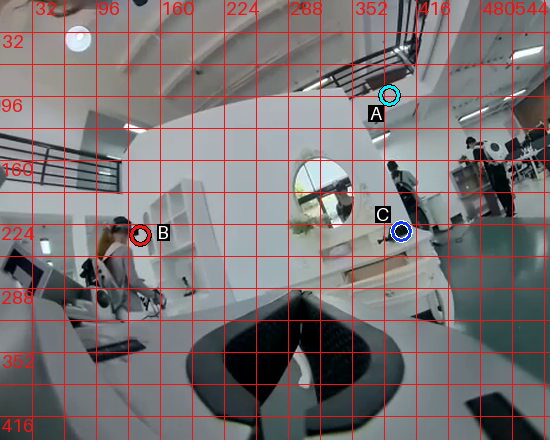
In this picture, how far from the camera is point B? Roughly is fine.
about 2.1 meters
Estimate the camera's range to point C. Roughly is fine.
about 0.9 meters
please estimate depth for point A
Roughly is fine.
about 2.2 meters
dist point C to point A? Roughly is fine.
about 2.8 meters
